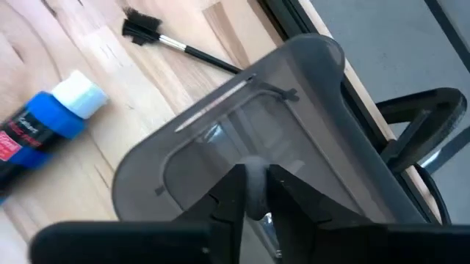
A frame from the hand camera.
How far left or right of the fingertips is the glossy blue plastic bottle at [40, 132]? Left by 12.8 centimeters.
Euclidean distance, fingertips → the smoky translucent plastic bin at [308, 110]? 11.9 centimeters.
Work out how far the glossy blue plastic bottle at [40, 132] is from the camera's viewpoint. 14.3 centimeters.
Teleop check: in the wrist view, should I jog up or down to line up with the glossy blue plastic bottle at [40, 132], and how far? Up by 0.6 centimeters.
